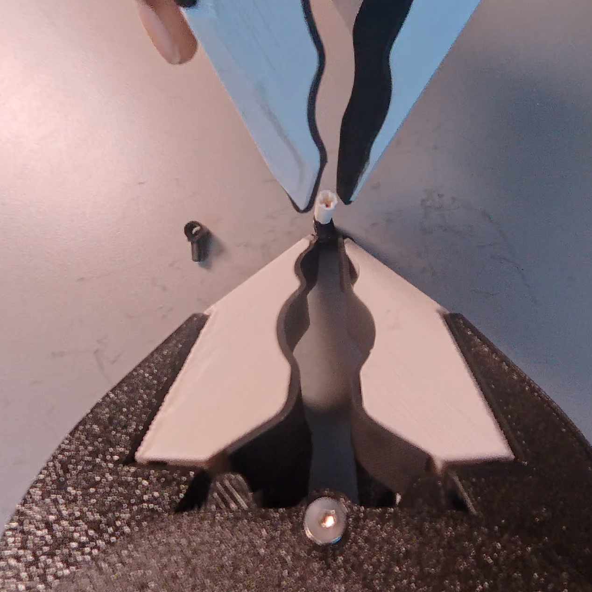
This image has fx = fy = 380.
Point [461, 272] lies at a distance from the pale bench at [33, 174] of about 18.0 cm.
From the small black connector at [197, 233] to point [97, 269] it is 4.1 cm.
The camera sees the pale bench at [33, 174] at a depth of 16.5 cm.
